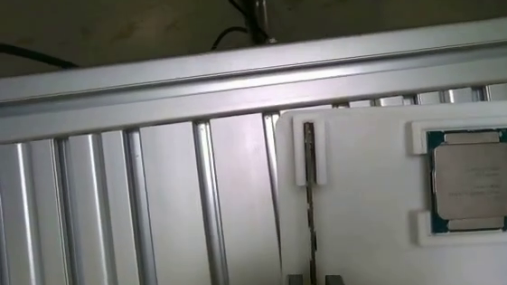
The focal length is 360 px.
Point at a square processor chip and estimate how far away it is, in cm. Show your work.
Location: (473, 162)
Edge pixels: (471, 130), (475, 230)
Size in the image = √((475 - 471)² + (230 - 130)²) = 100 px
Physical size ≈ 5.1 cm
Depth = focal length × physical size / size in the image = 360 × 5.1 / 100 = 18.4 cm
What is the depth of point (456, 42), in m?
0.20
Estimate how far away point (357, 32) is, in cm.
107.7
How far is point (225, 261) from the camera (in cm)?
19.8
